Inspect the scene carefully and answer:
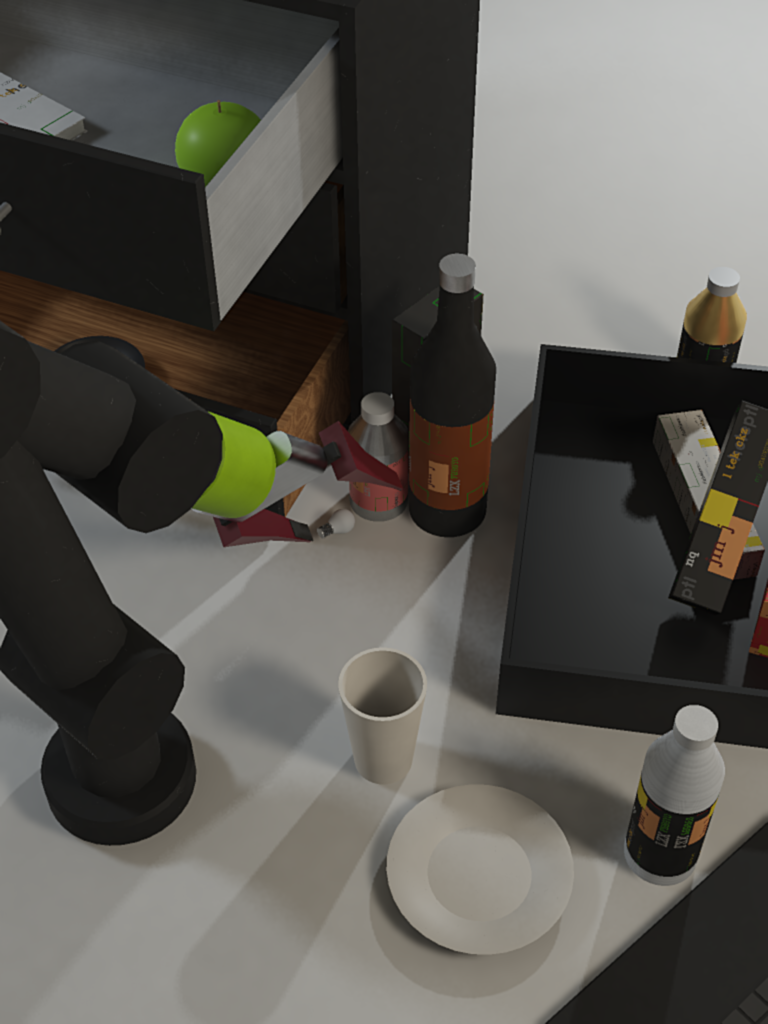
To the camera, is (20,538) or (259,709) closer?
(20,538)

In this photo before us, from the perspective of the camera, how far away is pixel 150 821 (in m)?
1.17

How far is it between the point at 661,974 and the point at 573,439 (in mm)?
572

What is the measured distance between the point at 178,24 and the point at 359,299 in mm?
292

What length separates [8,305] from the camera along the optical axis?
1609 mm

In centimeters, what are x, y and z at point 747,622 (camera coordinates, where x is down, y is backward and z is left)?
(10.1, -133.2, -33.1)

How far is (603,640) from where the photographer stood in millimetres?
1319

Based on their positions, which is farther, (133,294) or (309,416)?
(309,416)

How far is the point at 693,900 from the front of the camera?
114.1 cm

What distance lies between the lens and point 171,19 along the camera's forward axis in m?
1.31

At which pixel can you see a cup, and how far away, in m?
[382,696], 1.218 m

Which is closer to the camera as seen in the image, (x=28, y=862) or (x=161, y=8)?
(x=28, y=862)

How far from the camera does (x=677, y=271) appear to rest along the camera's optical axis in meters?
1.67

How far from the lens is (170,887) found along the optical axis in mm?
1164

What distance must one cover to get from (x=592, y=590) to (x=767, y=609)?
168 mm

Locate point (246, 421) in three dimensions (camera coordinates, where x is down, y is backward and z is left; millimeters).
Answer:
(-80, -1298, 122)

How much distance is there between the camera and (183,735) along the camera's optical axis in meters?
1.22

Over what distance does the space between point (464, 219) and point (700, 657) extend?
0.57m
